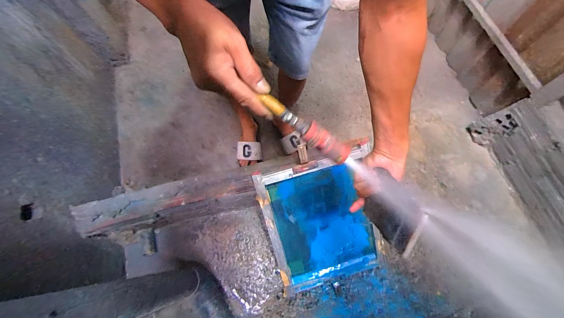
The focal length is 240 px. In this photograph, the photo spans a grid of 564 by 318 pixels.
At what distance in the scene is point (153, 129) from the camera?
3.631ft

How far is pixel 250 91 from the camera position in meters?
0.279

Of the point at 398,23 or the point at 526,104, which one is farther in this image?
the point at 526,104

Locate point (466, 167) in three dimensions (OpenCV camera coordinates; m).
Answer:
(0.799, 0.039, 1.030)

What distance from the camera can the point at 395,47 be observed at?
1.049 ft

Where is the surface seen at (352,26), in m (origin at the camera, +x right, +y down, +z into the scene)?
(0.383, -0.725, 1.303)

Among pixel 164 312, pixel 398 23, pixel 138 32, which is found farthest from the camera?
pixel 138 32

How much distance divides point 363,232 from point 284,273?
0.315m

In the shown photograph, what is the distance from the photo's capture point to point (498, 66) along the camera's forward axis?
3.095 feet

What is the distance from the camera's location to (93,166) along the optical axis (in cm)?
85.6

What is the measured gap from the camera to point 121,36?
3.670 feet

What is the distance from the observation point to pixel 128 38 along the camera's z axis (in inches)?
45.48

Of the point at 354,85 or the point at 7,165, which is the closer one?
the point at 7,165

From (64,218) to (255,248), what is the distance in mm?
603

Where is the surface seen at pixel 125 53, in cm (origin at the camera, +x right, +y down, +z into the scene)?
(-73.3, -49.4, 111.6)

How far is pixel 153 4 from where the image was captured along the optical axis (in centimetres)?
26.9

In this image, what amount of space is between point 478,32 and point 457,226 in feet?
2.595

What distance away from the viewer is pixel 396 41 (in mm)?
315

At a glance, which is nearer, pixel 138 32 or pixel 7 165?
pixel 7 165

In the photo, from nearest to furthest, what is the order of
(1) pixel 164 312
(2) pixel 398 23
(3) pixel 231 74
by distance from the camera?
(3) pixel 231 74 < (2) pixel 398 23 < (1) pixel 164 312

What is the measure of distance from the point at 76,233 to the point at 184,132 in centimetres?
55.1

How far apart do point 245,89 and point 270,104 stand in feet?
0.115

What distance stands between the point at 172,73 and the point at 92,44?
1.047 ft
